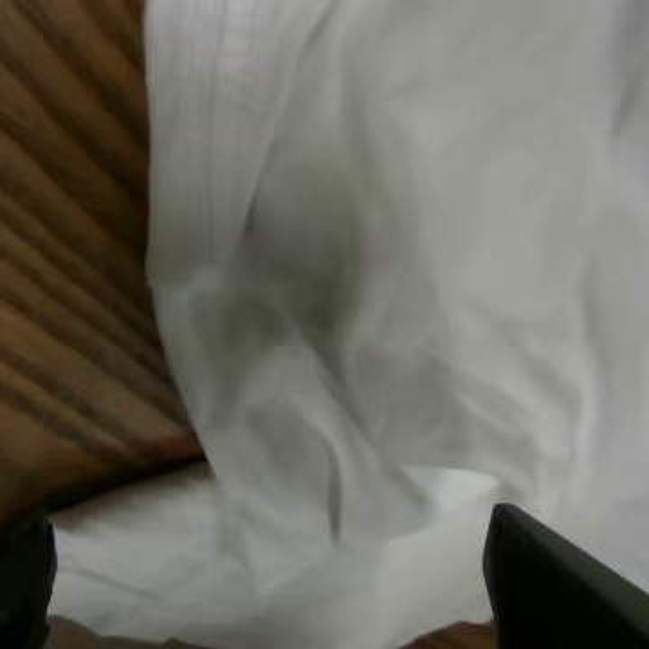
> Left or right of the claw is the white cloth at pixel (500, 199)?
Right
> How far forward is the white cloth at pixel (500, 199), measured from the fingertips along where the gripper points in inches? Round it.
2 in
